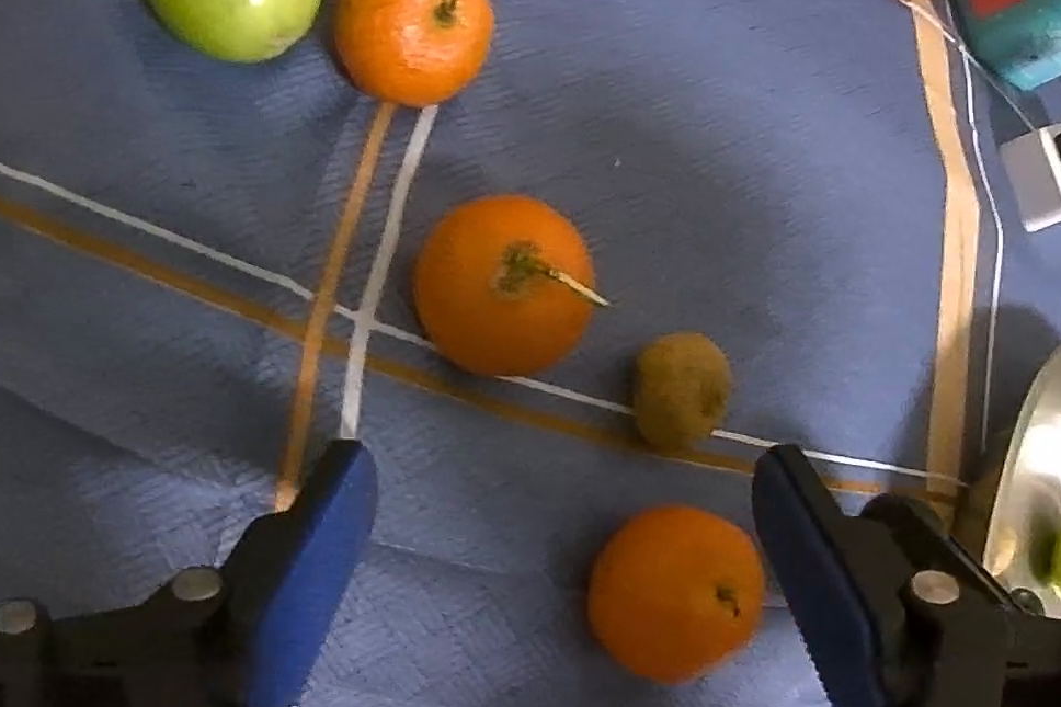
**which way does the orange at x=674, y=593 move in the image to get to the brown kiwi, up or down?
A: down B: up**
B

**Is the width of the brown kiwi too great for fingers that open to 4 cm?
A: Yes B: No**
B

**In terms of distance from the camera, is the teal box at x=1039, y=4 closer or farther than the brown kiwi?
A: closer B: farther**
B

**Is the teal box at x=1039, y=4 at a larger or smaller distance from the camera than the orange at x=674, y=593? Select farther or closer.
A: farther B: closer**
A

**Which way across the photo must the teal box at x=1039, y=4 be dragged so that it reaches the orange at x=674, y=593? Select right or left.
A: right B: left**
B

